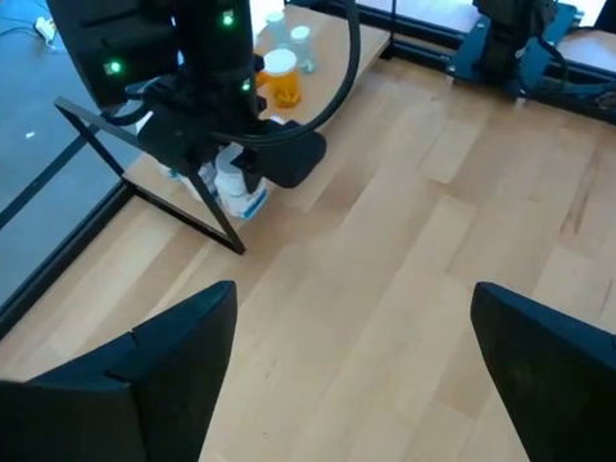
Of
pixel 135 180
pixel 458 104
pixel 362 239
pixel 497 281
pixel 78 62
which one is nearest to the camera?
pixel 78 62

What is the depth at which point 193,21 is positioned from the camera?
0.288 meters

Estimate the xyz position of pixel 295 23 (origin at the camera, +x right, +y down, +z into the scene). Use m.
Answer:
(-0.020, -0.336, 0.674)

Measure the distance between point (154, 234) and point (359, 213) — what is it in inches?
10.97

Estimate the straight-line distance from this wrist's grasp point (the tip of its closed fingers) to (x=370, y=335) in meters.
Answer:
0.369

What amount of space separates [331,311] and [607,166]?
39.9 cm

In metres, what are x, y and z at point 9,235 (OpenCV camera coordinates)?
(-1.222, 0.018, 1.707)

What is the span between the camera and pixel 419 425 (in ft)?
1.345

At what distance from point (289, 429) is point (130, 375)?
0.408 metres

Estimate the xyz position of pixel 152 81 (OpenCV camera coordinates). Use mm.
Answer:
(-119, -114, 319)

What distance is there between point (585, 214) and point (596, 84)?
0.715ft

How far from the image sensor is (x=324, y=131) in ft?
2.019

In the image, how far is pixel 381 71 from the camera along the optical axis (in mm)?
659

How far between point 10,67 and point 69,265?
233.9cm

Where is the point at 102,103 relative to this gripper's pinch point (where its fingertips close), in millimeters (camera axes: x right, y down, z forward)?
(-152, -107, 175)

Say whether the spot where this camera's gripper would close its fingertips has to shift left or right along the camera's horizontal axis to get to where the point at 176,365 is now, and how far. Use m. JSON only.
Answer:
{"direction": "left", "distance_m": 0.036}

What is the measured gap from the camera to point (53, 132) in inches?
77.52

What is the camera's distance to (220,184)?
0.444 m

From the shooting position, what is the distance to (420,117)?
603mm

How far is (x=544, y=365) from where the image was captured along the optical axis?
75 millimetres

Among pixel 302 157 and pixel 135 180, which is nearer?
pixel 302 157

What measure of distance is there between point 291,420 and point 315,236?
21.7 centimetres

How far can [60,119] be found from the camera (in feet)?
6.583

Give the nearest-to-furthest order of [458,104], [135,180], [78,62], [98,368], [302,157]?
[98,368]
[78,62]
[302,157]
[135,180]
[458,104]

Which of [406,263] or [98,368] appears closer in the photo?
[98,368]

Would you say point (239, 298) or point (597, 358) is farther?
point (239, 298)

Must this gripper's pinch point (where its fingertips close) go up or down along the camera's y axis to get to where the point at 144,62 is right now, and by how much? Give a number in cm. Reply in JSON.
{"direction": "up", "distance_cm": 13.5}
